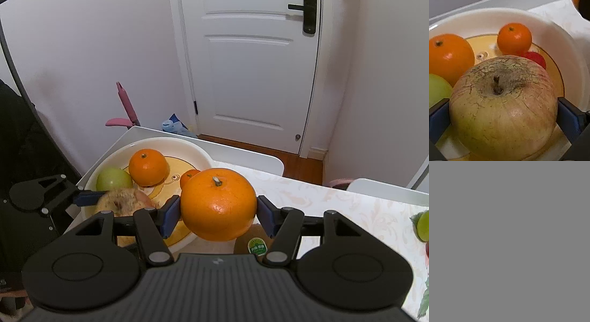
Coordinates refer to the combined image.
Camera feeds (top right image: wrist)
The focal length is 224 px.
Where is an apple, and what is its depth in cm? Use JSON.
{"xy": [503, 108], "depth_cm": 11.4}
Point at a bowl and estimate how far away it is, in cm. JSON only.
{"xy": [573, 48], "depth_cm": 20.2}
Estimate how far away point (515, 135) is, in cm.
11.1
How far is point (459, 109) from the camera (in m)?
0.123
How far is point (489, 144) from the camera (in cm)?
11.2
